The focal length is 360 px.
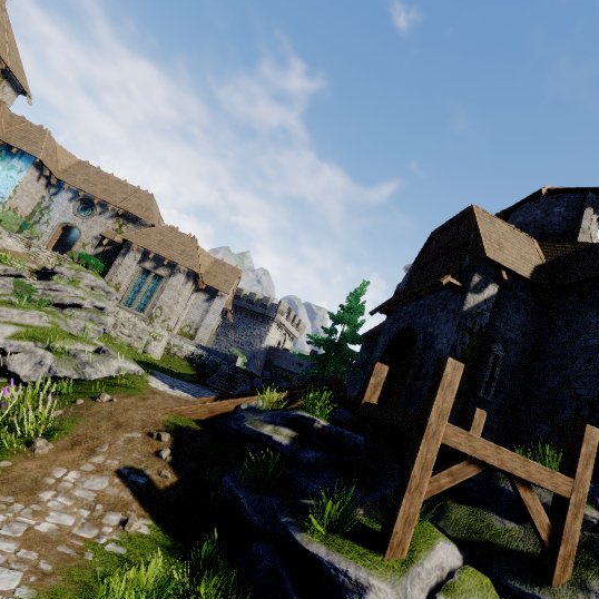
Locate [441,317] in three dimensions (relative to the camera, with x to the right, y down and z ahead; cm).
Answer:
(502, 68, 1232)

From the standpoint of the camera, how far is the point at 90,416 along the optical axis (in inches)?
366

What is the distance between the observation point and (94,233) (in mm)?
32835

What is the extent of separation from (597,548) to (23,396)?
14.1m

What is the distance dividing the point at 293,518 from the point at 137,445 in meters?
4.74

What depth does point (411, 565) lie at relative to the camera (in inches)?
197

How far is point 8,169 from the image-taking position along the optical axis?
98.0ft

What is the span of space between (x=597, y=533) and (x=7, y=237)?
35174 mm

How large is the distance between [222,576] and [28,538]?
2947mm

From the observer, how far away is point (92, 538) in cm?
590

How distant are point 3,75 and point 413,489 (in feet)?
142

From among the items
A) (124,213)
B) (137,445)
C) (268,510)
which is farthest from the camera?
(124,213)

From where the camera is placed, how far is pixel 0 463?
6847mm

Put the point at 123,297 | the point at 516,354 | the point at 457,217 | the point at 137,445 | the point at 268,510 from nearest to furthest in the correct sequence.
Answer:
1. the point at 268,510
2. the point at 137,445
3. the point at 516,354
4. the point at 457,217
5. the point at 123,297

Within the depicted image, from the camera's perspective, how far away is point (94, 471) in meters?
7.47

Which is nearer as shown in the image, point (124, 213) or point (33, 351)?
point (33, 351)

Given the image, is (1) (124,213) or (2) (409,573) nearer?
(2) (409,573)

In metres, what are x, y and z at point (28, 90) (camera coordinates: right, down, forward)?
(-24.34, -18.66, 34.44)

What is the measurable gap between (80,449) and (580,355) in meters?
13.2

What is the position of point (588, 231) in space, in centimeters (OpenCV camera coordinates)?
(1167, -273, 1400)

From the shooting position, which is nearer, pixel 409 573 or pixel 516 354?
pixel 409 573

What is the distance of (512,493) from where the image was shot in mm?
7102

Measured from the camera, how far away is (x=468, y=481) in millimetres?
7764
